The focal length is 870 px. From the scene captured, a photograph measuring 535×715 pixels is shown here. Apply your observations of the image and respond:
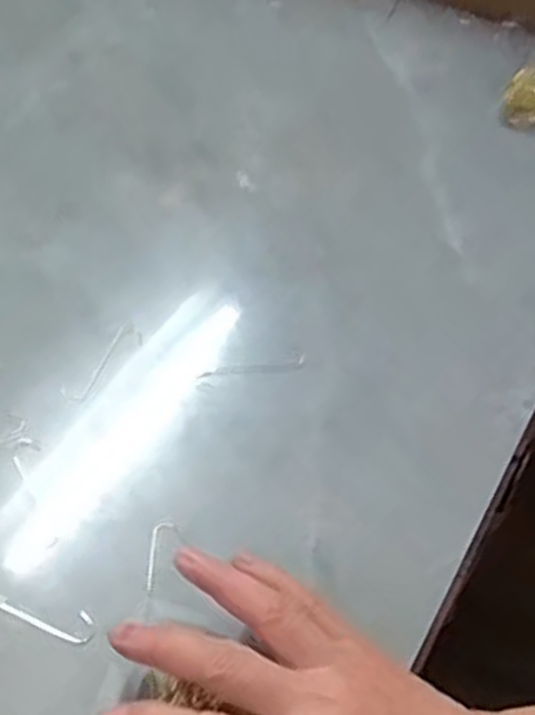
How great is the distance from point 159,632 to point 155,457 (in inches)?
4.73

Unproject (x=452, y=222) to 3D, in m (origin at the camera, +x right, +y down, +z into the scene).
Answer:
(0.119, -0.085, 0.580)

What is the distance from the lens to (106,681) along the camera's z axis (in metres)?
0.35

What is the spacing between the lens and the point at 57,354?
48.1 cm

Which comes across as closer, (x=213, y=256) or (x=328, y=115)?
(x=213, y=256)

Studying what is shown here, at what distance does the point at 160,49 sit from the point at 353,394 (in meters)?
0.35

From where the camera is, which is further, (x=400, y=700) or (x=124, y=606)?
(x=124, y=606)

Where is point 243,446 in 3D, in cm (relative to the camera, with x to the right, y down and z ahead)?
(-1.2, 4.6, 44.9)

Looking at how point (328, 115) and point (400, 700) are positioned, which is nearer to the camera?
point (400, 700)

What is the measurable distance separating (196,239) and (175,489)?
18.9 centimetres

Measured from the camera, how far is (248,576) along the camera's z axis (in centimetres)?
35.8

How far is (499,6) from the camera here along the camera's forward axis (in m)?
0.95

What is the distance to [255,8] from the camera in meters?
0.77

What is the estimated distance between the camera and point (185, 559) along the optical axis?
0.36 meters

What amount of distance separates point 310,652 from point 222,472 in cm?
12.5

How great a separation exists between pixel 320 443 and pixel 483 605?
0.31 m

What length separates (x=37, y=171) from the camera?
0.59 m

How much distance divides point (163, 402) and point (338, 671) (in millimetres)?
183

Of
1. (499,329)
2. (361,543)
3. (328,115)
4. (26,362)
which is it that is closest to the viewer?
(361,543)

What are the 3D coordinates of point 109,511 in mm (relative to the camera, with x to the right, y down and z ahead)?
(-76, 74, 415)

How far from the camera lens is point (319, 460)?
0.45 metres

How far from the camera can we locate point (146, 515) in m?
0.42

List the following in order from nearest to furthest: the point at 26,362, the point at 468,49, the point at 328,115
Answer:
the point at 26,362
the point at 328,115
the point at 468,49
